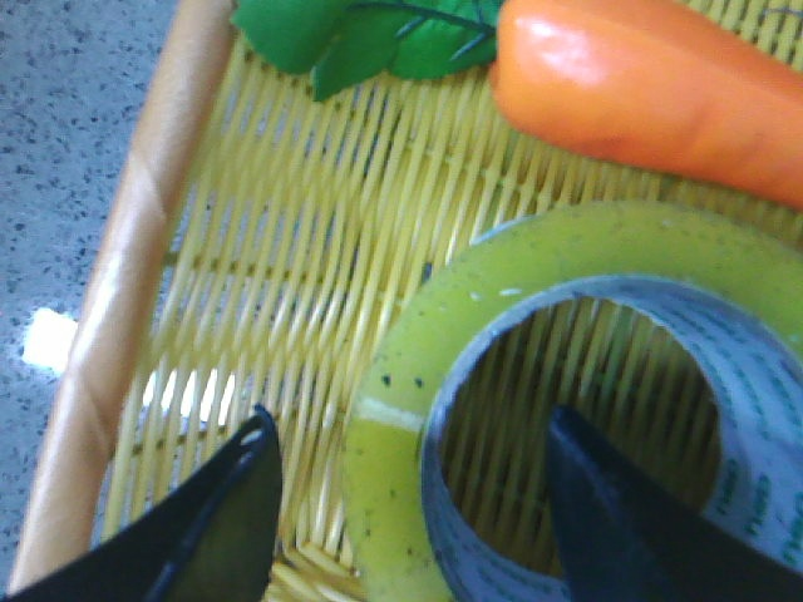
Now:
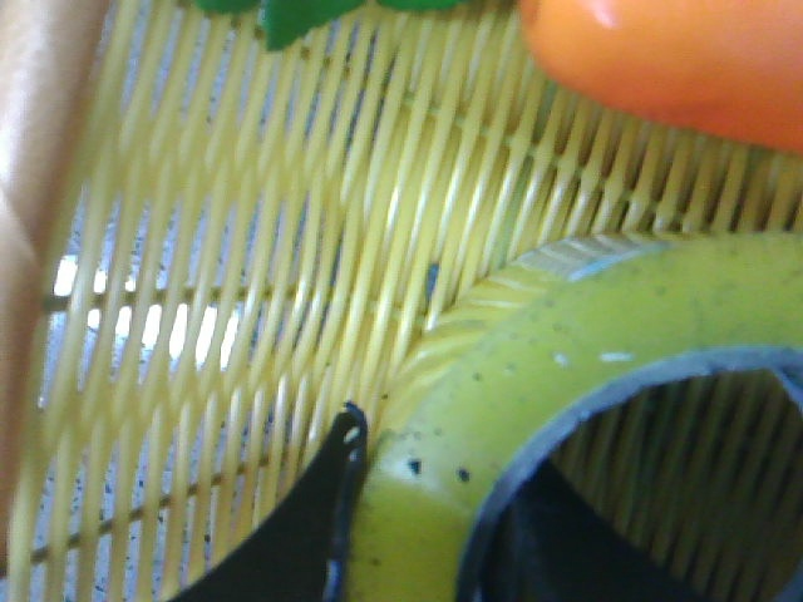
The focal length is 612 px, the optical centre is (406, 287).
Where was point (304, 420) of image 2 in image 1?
[325, 385]
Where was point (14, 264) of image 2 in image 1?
[150, 227]
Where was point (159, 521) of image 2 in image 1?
[219, 443]
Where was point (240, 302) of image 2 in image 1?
[284, 282]
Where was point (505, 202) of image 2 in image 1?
[481, 219]
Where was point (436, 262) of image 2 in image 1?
[430, 262]
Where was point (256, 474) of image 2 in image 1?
[288, 422]
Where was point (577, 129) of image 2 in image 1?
[534, 166]
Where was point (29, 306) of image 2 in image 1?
[155, 257]
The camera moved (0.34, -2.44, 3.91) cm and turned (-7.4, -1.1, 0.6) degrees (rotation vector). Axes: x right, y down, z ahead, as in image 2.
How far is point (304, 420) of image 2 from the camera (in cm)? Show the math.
In image 1: (325, 385)
Lens distortion: small
With the camera's turn undone = (325, 385) rotated by (7.4, 1.1, -0.6) degrees = (338, 306)
Parallax in y = 306 - 420 = -114 px
Pixels from centre = 306 - 287 = 19 px
Depth = (focal length * move down - pixels from centre * move ahead) / parallax = (612 * (-2.44) - 19 * 3.91) / (-114) = (-1493.28 - 74.29) / (-114) = -1567.57 / (-114) = 13.8 cm
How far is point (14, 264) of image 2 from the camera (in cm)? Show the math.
In image 1: (150, 227)
Lens distortion: small
With the camera's turn undone = (150, 227) rotated by (7.4, 1.1, -0.6) degrees = (157, 149)
Parallax in x = 157 - 14 = 143 px
Pixels from centre = 157 - 406 = -249 px
Depth = (focal length * move right - pixels from centre * move ahead) / parallax = (612 * 0.34 - (-249) * 3.91) / 143 = (208.08 - (-973.59)) / 143 = 1181.67 / 143 = 8.3 cm
